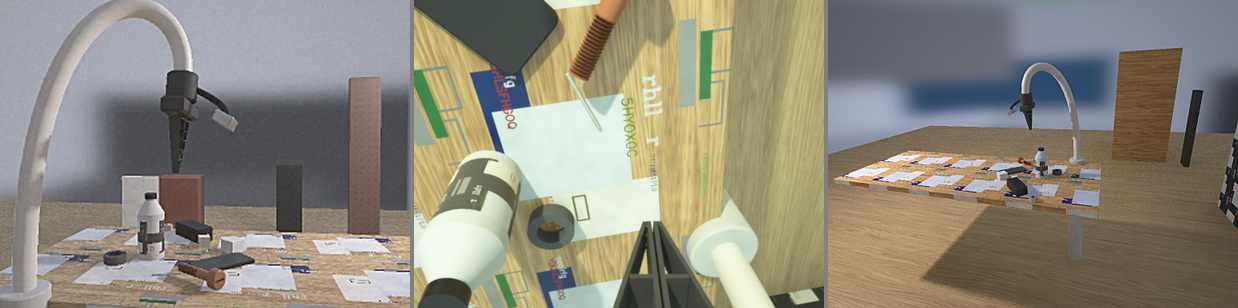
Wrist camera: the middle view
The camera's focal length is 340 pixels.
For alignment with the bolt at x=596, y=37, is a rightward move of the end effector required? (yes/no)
no
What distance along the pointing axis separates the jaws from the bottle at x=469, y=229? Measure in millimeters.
about 93 mm
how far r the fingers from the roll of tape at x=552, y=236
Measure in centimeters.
about 29.1 cm
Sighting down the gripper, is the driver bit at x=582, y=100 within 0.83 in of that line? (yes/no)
no
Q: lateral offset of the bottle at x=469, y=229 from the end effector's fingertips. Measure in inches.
4.8 in to the left
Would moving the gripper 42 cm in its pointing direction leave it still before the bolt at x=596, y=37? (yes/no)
no
